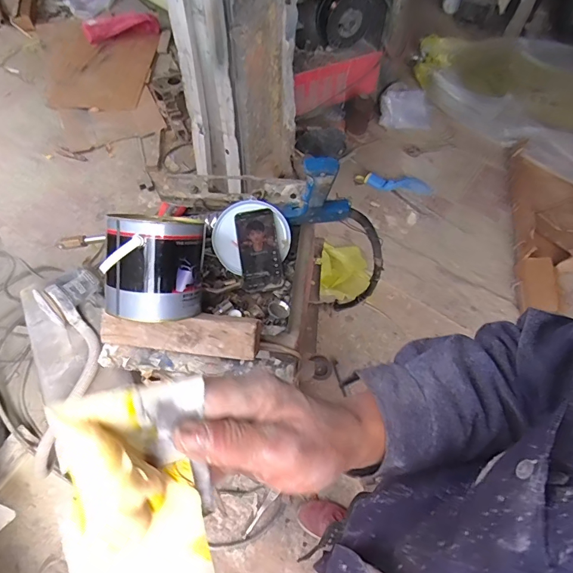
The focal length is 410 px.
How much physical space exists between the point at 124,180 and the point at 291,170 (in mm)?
902

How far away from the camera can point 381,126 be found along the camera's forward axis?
2378 millimetres

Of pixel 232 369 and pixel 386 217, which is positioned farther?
pixel 386 217

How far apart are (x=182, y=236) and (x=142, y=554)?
18.42 inches

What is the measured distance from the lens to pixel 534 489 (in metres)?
0.22

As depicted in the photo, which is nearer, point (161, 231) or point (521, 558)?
point (521, 558)

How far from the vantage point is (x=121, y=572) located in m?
0.23

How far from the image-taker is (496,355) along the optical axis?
1.216 feet

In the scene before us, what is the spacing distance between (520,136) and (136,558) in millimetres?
2604

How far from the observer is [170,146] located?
2327 mm

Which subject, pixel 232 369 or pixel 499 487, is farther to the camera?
pixel 232 369

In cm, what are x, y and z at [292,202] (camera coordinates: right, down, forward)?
(1.2, -17.6, 85.9)

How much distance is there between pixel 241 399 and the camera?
24.9cm

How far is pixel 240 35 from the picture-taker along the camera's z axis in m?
1.42

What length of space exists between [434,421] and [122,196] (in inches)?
84.22

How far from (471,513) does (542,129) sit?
254.6 cm

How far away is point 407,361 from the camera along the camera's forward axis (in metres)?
0.36

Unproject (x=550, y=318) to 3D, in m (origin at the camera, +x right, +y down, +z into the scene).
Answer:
(0.251, 0.031, 0.393)

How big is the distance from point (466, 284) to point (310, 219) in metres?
1.26

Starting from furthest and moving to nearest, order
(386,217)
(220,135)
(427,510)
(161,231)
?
(386,217) → (220,135) → (161,231) → (427,510)

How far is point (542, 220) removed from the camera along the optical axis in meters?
1.94

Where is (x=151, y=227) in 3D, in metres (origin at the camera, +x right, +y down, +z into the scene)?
(-0.201, -0.088, 0.606)

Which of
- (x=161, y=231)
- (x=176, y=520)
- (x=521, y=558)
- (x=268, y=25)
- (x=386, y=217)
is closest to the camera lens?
(x=521, y=558)
